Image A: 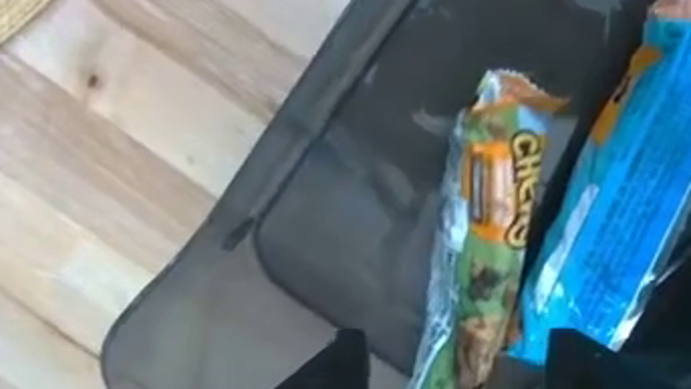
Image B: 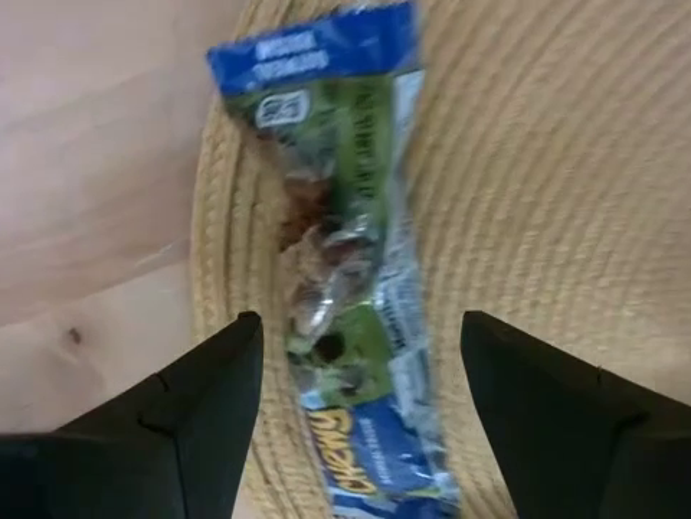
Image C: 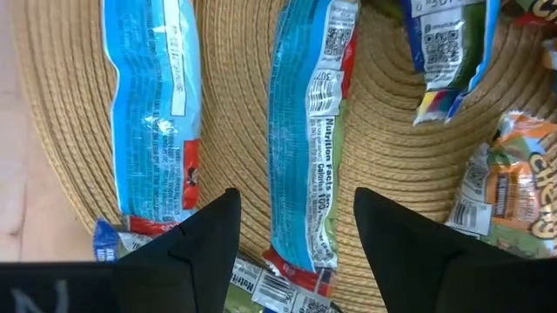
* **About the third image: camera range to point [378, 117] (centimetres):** 12.3
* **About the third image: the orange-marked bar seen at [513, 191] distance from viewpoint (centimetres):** 10.5
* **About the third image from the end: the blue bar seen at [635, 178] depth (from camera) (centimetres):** 17.1
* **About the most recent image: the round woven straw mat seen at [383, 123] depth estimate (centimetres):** 12.3
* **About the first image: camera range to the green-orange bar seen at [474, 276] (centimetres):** 19.1
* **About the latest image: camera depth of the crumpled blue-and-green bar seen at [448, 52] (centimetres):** 8.9
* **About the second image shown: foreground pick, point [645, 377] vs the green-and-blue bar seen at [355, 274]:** green-and-blue bar seen at [355, 274]
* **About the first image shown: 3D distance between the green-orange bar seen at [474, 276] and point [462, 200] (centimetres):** 2.4
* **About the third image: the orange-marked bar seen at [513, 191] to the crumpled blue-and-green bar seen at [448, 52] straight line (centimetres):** 6.0
